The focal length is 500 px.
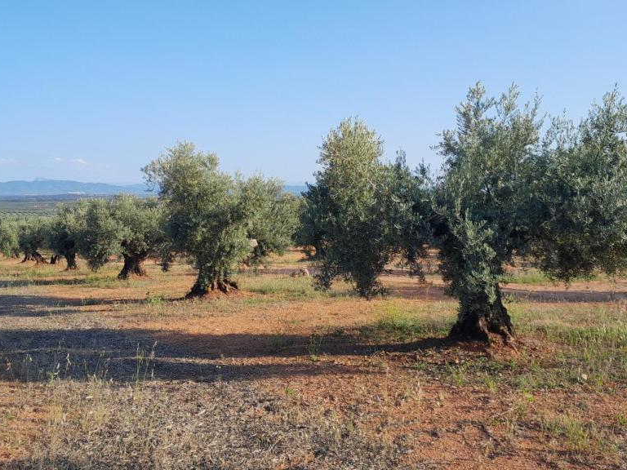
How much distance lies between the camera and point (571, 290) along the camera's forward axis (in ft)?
88.5

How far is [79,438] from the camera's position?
7395 mm

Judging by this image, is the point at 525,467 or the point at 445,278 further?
the point at 445,278

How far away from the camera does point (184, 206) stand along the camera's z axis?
75.8 ft

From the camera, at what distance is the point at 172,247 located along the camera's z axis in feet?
78.1

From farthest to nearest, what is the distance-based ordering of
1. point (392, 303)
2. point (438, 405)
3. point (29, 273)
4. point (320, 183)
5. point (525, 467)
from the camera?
1. point (29, 273)
2. point (392, 303)
3. point (320, 183)
4. point (438, 405)
5. point (525, 467)

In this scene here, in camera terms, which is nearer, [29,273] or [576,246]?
[576,246]

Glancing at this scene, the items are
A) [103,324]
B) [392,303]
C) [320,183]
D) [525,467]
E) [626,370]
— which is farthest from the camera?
[392,303]

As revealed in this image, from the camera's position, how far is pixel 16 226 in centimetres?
6875

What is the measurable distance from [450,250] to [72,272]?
129ft

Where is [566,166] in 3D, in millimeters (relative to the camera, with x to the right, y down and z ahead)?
(5081, -1389, 10442)

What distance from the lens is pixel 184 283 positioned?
107 feet

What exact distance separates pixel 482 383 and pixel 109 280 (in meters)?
29.8

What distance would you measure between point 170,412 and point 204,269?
15.3 meters

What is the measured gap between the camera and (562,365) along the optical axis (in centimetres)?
1123

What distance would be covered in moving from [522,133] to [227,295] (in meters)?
16.8

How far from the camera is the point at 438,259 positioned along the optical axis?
37.2ft

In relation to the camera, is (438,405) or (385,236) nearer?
(438,405)

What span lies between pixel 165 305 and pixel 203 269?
2520mm

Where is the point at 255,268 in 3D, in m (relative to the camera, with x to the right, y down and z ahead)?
(-3.18, 1.84, 26.77)

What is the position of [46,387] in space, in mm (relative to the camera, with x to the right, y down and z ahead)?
(-5574, 3187, 10018)

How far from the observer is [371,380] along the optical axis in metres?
10.6

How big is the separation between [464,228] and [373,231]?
220cm
